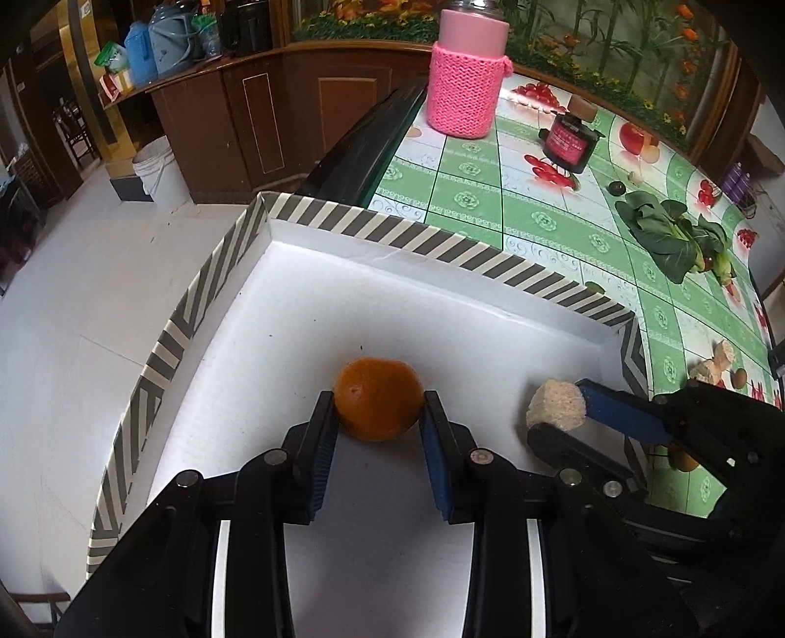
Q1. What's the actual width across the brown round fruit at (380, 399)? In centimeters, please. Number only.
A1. 3.4

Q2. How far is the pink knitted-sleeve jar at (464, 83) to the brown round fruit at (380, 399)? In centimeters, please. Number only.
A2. 29.1

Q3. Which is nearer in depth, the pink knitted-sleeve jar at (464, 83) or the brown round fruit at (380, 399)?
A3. brown round fruit

